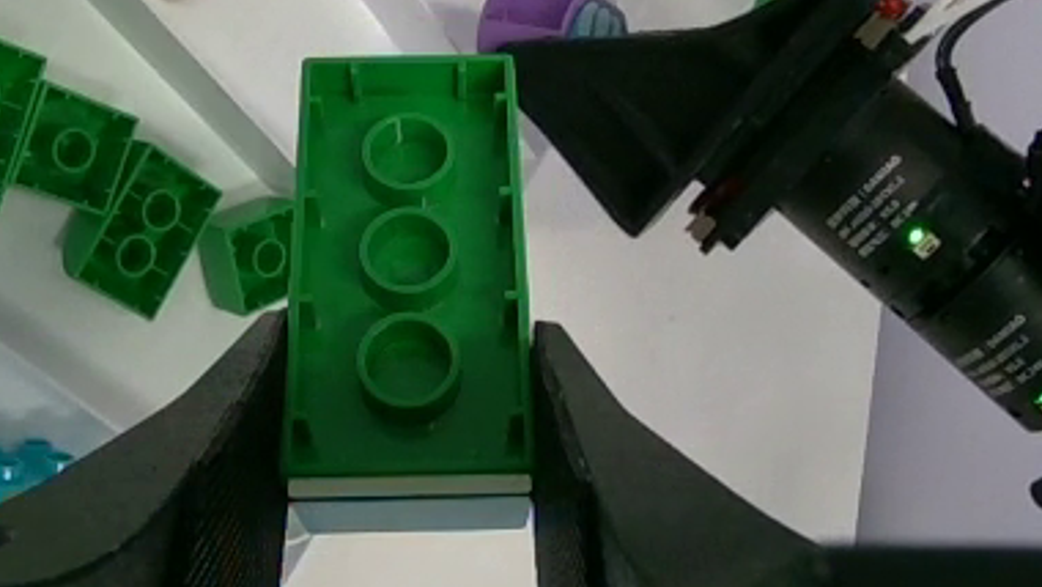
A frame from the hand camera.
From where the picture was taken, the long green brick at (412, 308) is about 6 inches away.
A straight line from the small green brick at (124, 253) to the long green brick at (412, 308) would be 9 inches long.
